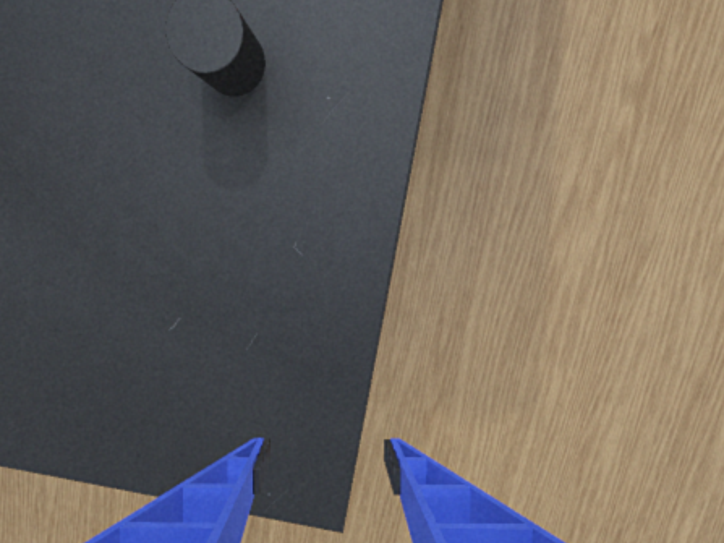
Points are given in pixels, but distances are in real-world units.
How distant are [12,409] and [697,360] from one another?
3.786 ft

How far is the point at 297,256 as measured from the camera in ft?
0.85

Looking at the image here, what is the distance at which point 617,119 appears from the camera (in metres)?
0.89

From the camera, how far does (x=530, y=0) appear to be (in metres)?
0.86

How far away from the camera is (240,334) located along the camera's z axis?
268mm

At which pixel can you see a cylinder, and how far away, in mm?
[214,41], 197 mm

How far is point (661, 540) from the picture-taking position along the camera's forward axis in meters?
1.03

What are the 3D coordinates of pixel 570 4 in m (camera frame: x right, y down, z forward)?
(0.380, -0.492, 0.858)

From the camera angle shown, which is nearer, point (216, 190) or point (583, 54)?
point (216, 190)

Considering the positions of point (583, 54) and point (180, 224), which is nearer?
point (180, 224)

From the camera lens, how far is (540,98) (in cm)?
88.3

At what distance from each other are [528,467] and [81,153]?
105.1 centimetres

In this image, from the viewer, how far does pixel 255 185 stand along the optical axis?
0.833 feet

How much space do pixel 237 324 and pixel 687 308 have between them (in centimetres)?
100.1

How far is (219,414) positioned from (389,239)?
6.10 inches

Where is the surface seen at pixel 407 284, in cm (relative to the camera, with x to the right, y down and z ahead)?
(8.9, 2.9, 93.8)

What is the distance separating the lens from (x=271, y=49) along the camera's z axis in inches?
9.55

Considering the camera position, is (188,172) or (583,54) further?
(583,54)
